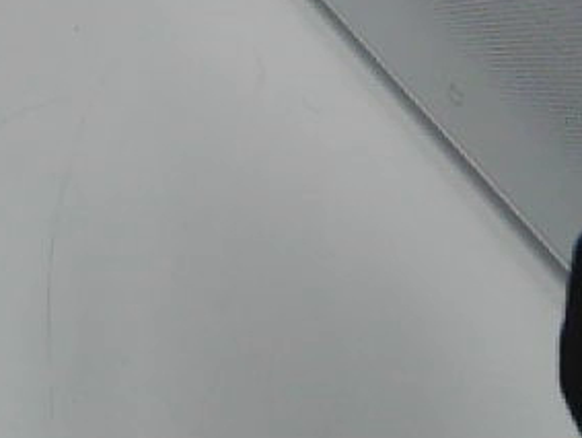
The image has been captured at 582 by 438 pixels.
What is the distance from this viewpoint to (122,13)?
489 mm

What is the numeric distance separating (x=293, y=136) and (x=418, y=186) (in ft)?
0.19

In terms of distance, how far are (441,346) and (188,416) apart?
0.10 m

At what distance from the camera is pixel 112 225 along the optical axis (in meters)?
0.42

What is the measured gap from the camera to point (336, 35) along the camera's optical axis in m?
0.49

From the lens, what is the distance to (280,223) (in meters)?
0.43

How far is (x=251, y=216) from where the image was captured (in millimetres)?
430

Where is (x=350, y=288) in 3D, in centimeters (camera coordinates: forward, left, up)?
(41.6, -2.3, -2.7)

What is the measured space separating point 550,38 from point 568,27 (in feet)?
0.03

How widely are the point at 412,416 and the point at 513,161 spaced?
0.11 metres

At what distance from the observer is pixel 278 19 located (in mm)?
494

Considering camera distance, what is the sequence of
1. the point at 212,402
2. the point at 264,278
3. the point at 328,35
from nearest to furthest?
the point at 212,402
the point at 264,278
the point at 328,35

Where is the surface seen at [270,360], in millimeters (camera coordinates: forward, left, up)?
(396, 8, -53)

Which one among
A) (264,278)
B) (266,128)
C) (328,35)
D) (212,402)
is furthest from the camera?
(328,35)

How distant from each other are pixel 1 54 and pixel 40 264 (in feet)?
0.39

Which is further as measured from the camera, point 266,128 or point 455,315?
point 266,128

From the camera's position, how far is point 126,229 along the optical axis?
1.383 feet

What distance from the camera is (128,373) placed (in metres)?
0.39

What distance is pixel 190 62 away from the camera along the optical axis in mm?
474

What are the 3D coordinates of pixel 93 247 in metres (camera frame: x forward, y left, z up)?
(0.415, 0.081, -0.012)

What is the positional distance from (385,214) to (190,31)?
13.4 centimetres
